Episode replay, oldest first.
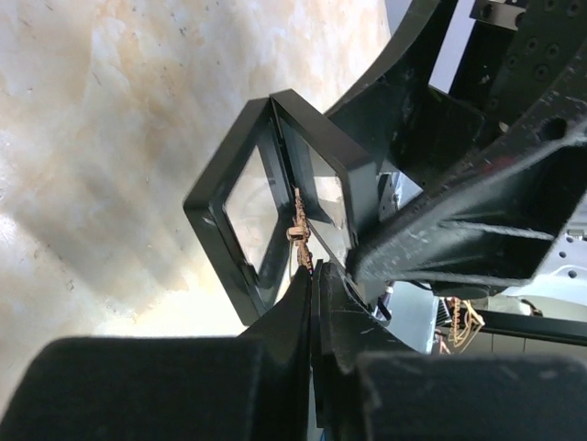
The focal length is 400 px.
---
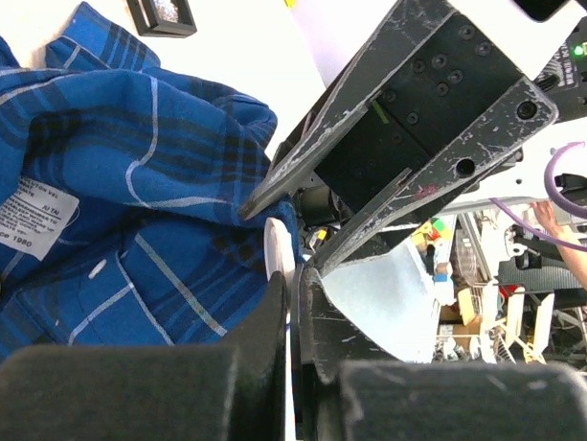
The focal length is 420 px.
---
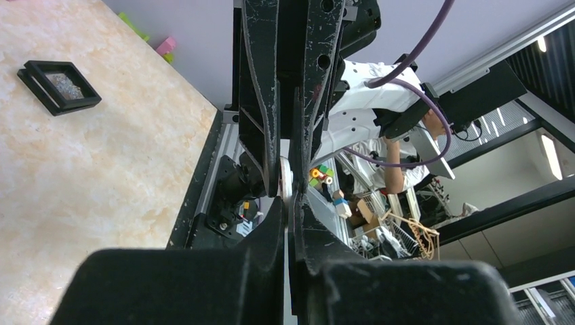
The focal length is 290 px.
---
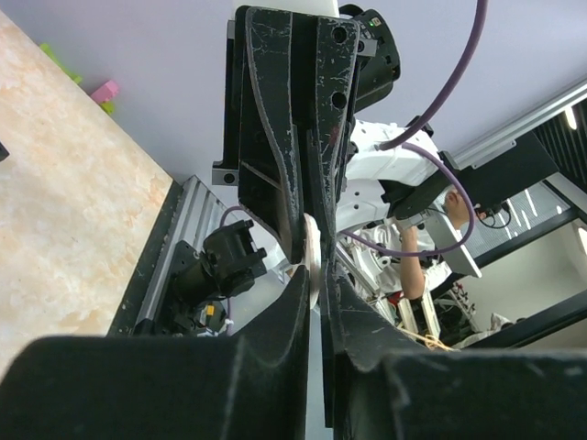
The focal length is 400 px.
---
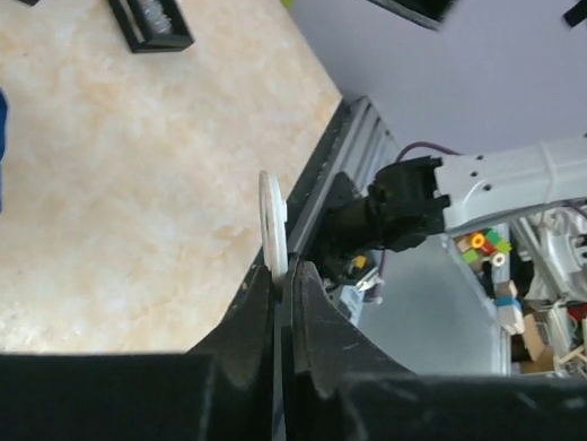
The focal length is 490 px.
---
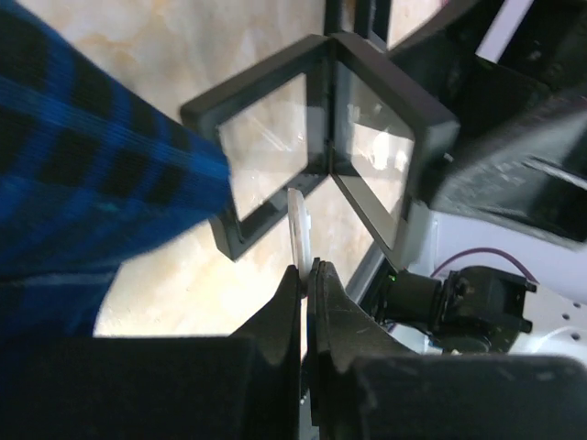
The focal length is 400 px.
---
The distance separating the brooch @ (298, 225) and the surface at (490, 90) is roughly 12.9 cm.
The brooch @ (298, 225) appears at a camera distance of 13.0 cm.
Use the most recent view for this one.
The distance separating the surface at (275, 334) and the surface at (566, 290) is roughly 78.2 cm.
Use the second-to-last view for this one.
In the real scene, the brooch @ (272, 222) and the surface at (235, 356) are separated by 5.4 cm, point to point.
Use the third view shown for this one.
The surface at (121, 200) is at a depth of 41.7 cm.
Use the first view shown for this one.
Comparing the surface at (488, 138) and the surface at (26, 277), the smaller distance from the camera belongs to the surface at (26, 277).
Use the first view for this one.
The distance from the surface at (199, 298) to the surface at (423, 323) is 67.3 cm.
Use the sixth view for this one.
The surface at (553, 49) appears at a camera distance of 17.2 cm.
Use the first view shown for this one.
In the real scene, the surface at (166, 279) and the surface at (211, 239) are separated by 6.7 cm, point to point.
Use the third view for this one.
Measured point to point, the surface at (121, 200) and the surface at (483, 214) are 451.9 cm apart.
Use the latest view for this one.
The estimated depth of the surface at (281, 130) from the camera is 15.8 cm.
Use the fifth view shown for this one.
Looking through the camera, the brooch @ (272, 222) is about 13.2 cm away.
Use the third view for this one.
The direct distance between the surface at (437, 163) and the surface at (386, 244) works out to 210.4 cm.
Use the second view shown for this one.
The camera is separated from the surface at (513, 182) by 47.0 cm.
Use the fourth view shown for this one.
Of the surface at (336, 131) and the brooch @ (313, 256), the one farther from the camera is the surface at (336, 131).
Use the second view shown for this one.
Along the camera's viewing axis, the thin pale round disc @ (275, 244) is 14.5 cm out.
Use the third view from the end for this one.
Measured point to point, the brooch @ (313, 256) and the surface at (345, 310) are 4.9 cm apart.
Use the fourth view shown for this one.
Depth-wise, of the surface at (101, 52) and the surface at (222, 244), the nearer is the surface at (222, 244).
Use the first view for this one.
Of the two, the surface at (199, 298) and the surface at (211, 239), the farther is the surface at (199, 298).
